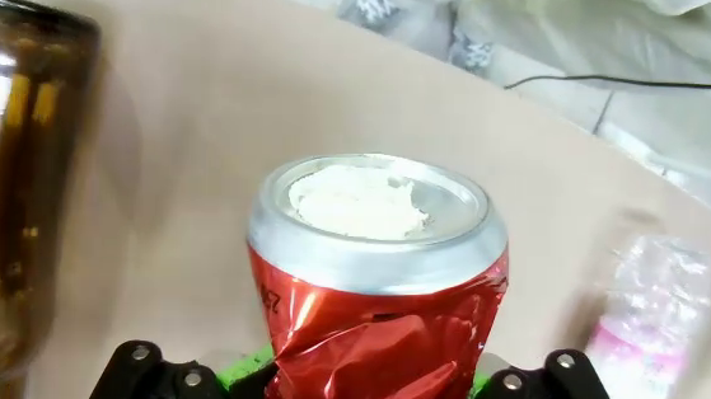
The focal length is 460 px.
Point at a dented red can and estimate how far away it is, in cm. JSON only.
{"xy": [380, 323], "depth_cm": 9.5}
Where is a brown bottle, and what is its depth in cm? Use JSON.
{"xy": [15, 59], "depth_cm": 10.6}
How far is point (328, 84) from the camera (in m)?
0.16
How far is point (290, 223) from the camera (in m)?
0.10
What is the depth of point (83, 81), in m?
0.13
